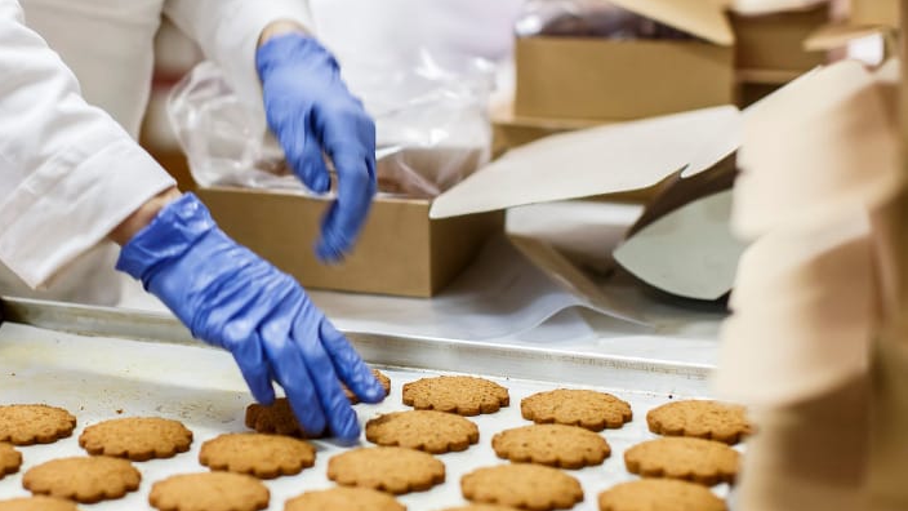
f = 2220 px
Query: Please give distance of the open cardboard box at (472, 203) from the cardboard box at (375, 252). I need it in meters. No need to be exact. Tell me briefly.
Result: Roughly 0.1 m in a straight line.
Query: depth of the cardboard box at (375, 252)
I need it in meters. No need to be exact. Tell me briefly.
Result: The camera is 1.6 m from the cardboard box at (375, 252).
